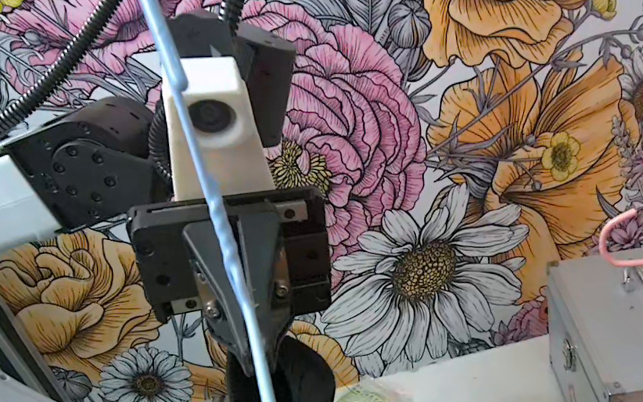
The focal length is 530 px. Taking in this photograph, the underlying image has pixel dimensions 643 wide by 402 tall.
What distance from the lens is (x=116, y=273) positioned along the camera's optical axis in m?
0.793

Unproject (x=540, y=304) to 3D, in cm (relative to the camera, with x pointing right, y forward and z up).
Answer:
(35.7, 79.7, -15.4)

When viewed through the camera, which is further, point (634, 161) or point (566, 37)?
point (634, 161)

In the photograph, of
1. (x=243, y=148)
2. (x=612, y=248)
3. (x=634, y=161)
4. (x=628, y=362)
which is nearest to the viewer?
(x=243, y=148)

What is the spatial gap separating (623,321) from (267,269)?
0.423 m

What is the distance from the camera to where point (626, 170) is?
2.379 ft

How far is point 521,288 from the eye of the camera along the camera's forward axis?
78.7 centimetres

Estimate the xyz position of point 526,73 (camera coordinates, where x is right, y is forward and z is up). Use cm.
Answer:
(27.1, 68.8, 15.5)

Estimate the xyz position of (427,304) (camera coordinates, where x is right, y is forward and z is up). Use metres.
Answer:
(0.165, 0.797, -0.150)

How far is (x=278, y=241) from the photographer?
0.285 metres

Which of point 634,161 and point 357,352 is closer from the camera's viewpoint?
point 634,161

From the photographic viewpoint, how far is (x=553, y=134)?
0.711 metres

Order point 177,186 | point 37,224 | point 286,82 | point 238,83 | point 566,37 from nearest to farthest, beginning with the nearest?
point 238,83 → point 177,186 → point 286,82 → point 37,224 → point 566,37

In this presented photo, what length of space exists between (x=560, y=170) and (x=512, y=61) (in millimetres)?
162

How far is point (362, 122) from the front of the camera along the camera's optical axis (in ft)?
2.341

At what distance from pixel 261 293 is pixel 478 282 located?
1.943 ft

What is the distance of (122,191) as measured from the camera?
0.374 m

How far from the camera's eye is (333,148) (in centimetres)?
72.5

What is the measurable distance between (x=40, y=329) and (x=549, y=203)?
736 mm

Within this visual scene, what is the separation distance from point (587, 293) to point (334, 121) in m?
0.374

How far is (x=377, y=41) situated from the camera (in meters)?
0.682

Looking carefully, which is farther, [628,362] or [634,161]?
[634,161]

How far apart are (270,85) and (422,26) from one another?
1.245ft
